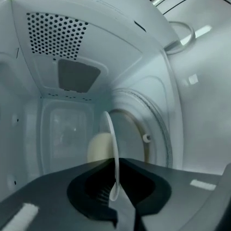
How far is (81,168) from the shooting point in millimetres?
69

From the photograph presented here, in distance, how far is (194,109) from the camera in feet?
0.30

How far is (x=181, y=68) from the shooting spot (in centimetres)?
10.3

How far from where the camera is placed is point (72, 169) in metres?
0.07

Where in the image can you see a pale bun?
(99, 147)

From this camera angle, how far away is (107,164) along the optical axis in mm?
84

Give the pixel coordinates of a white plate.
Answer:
(116, 157)

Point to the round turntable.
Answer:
(138,134)

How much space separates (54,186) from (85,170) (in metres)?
0.03

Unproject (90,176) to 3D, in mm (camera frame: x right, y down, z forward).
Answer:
(-21, 50, 57)

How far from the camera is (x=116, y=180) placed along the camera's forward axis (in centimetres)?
9.0

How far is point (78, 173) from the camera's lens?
2.31 inches

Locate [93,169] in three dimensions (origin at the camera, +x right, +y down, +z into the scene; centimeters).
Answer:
(-2.1, 5.1, 6.8)

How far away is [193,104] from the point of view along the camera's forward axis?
0.09 m
